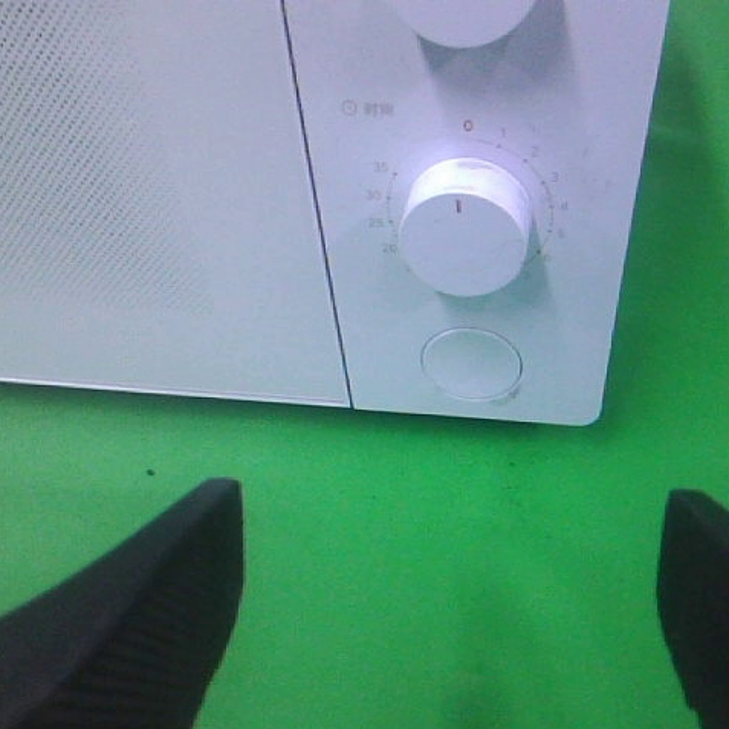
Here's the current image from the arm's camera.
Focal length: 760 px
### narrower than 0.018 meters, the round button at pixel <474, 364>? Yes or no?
no

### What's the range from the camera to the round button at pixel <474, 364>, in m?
0.264

